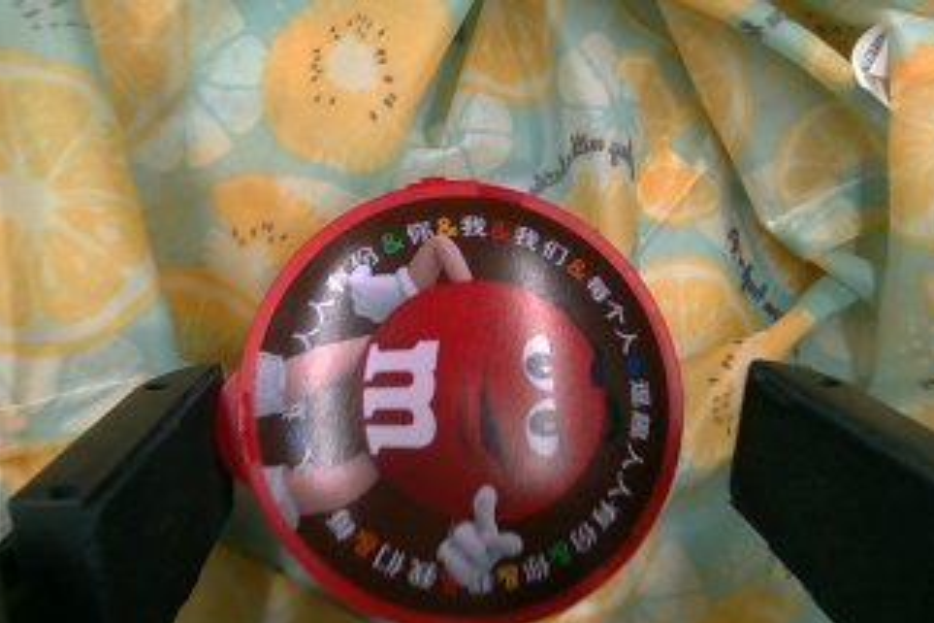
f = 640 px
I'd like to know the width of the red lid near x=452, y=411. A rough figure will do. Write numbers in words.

Fifty-five millimetres.

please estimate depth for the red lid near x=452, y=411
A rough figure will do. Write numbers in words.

Seventy-three millimetres.

